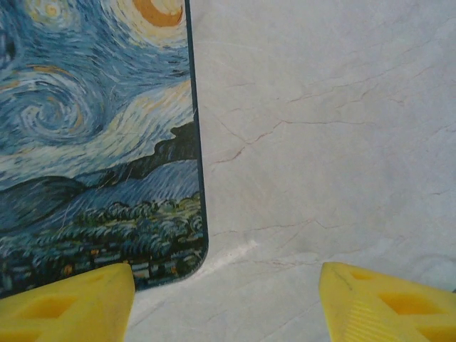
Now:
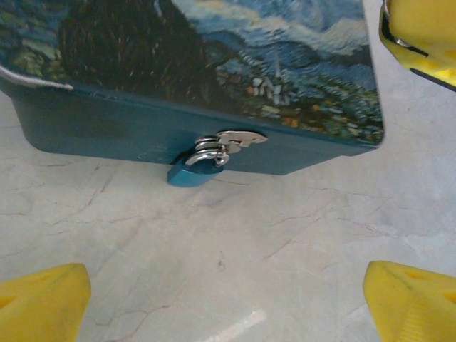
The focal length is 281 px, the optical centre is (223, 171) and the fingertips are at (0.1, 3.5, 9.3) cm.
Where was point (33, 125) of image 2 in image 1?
out of view
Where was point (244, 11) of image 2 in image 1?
out of view
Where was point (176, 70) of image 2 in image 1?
out of view
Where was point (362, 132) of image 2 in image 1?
[159, 268]
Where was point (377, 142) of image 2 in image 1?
[192, 269]
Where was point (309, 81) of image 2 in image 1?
[55, 235]
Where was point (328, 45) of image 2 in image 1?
[102, 158]
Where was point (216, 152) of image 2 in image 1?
out of view
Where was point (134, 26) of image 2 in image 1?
out of view
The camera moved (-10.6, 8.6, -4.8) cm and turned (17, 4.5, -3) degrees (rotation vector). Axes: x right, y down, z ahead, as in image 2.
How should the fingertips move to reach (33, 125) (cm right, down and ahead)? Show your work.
In image 1: out of view, so can't triangulate
Estimated depth ≈ 10.5 cm
Right of the camera = (x - centre x) × depth / focal length = (33 - 223) × 10.5 / 281 = -7.1 cm
Down from the camera = (y - centre y) × depth / focal length = (125 - 171) × 10.5 / 281 = -1.7 cm
Offset = (right, down, depth) - fingertips = (-7.1, -1.7, 10.5) - (0.1, 3.5, 9.3) = (-7.2, -5.2, 1.2) cm
Is that point where the fingertips would close? no
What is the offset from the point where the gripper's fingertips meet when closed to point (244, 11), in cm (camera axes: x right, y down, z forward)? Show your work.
In image 1: out of view, so can't triangulate
Estimated depth ≈ 11.8 cm
Right of the camera = (x - centre x) × depth / focal length = (244 - 223) × 11.8 / 281 = 0.9 cm
Down from the camera = (y - centre y) × depth / focal length = (11 - 171) × 11.8 / 281 = -6.7 cm
Offset = (right, down, depth) - fingertips = (0.9, -6.7, 11.8) - (0.1, 3.5, 9.3) = (0.8, -10.2, 2.5) cm
Is that point where the fingertips would close? no
